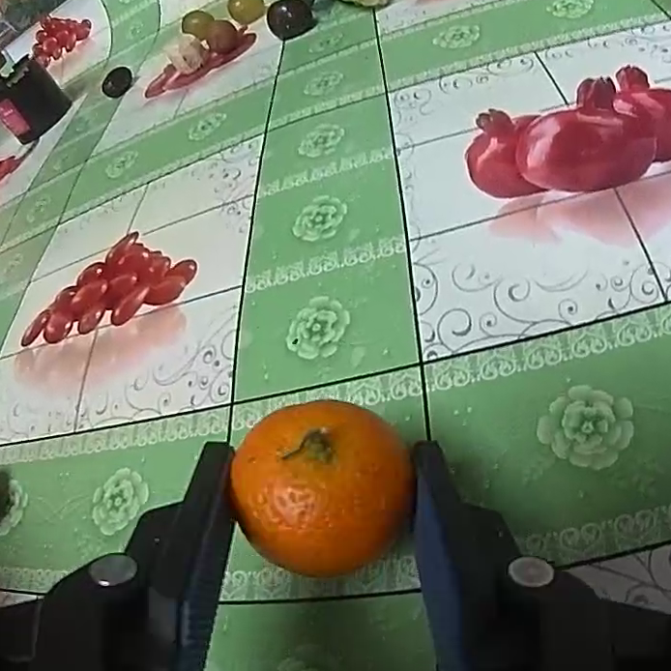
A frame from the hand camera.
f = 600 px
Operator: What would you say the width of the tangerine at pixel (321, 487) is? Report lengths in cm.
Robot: Around 3.3 centimetres.
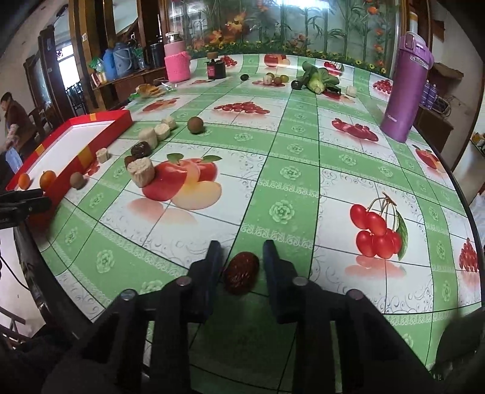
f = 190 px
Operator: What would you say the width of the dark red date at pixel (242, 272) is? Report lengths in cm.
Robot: Around 2.1 centimetres.
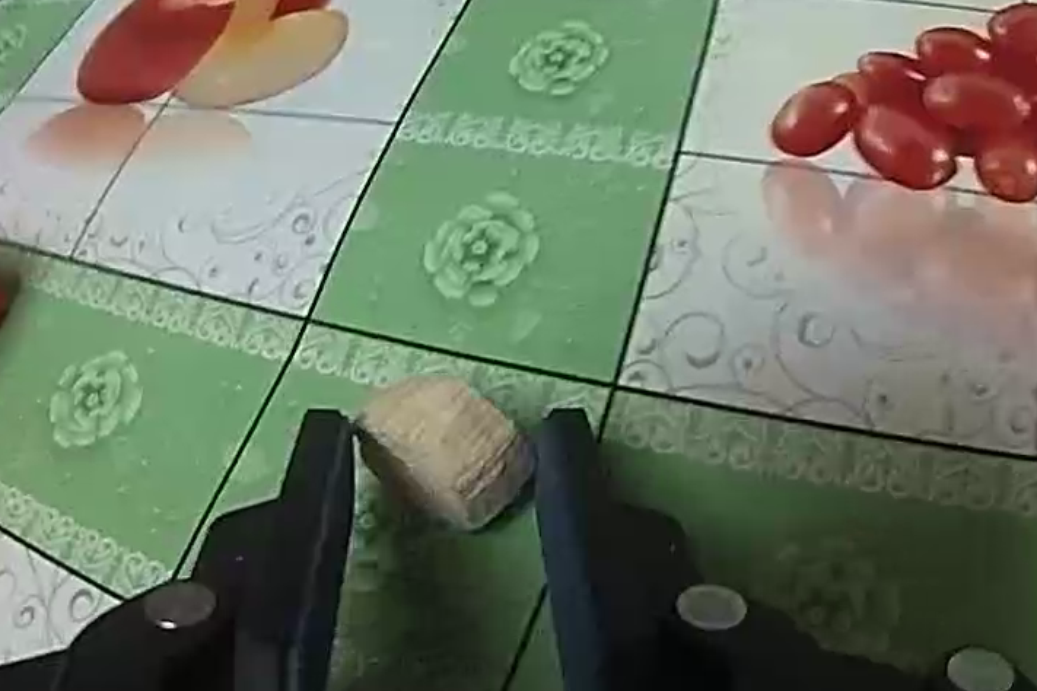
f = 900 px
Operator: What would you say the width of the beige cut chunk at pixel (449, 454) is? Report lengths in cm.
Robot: Around 1.8 centimetres.
